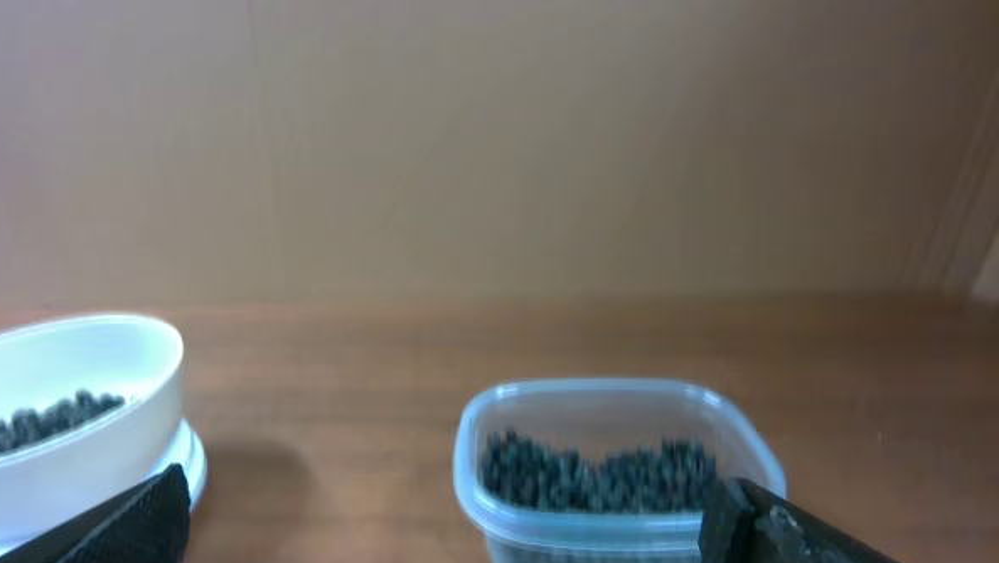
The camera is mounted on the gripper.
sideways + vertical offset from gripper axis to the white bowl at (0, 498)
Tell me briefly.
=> Go 215 mm left and 119 mm down.
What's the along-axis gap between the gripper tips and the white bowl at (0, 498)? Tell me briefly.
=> 121 mm more.
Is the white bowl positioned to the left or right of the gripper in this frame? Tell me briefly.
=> Confirmed: left.
